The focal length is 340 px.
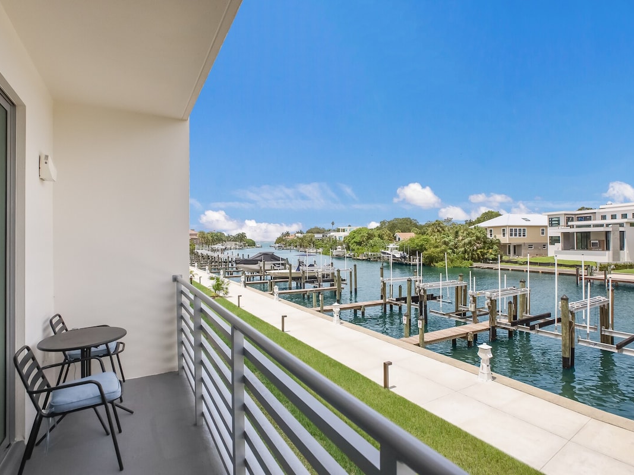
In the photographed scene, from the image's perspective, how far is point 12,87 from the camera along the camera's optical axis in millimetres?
1943

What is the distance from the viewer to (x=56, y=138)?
117 inches

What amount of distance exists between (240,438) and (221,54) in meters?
2.67

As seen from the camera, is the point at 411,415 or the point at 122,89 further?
the point at 411,415

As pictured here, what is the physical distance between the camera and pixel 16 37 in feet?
6.65

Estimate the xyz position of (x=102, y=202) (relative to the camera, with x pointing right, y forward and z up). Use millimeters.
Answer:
(-1979, 3171, 318)

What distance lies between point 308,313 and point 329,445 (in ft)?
23.9

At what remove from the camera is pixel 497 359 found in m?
8.89

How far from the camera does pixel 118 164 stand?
3.24 metres

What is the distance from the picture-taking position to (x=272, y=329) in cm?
812

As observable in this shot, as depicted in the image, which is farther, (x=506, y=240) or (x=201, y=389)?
(x=506, y=240)

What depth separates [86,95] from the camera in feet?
9.56

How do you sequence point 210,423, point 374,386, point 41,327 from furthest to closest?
point 374,386
point 41,327
point 210,423

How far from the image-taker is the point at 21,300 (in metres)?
2.12

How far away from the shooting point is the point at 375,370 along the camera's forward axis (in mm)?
5544

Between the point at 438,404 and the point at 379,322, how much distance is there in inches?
327

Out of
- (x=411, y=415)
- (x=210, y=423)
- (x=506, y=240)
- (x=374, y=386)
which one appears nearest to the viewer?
(x=210, y=423)

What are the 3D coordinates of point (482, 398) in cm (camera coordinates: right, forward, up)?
(223, 466, -219)

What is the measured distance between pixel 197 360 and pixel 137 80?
2128mm

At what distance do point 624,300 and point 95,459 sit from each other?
20.9m

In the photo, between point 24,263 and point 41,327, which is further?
point 41,327

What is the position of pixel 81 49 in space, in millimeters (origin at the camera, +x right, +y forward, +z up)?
(-1499, 2190, 1196)

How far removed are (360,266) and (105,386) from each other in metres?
35.2
